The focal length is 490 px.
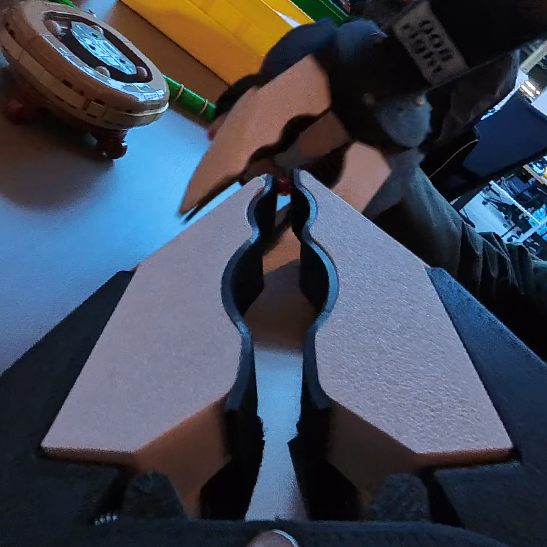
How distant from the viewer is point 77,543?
0.056 metres

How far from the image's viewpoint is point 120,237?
0.909 feet

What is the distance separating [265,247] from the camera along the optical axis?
19.1 cm

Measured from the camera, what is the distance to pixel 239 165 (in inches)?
7.30

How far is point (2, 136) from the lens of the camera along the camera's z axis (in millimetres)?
269

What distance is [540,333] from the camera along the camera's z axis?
0.407 m

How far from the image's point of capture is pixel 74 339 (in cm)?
8.3

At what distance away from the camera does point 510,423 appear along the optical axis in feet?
0.227

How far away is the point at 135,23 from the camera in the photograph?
519 mm

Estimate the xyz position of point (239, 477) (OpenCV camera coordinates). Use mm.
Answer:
(-14, 86, 225)

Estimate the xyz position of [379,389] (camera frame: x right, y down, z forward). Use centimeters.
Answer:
(1.6, 1.6, 7.4)

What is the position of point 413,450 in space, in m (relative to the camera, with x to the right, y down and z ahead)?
(0.019, 0.022, 0.066)
